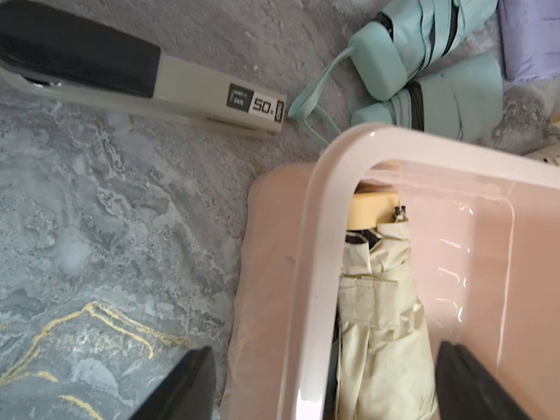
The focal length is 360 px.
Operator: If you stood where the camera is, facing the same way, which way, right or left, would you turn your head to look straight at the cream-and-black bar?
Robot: left
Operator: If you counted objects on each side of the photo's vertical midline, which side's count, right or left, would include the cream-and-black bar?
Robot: left
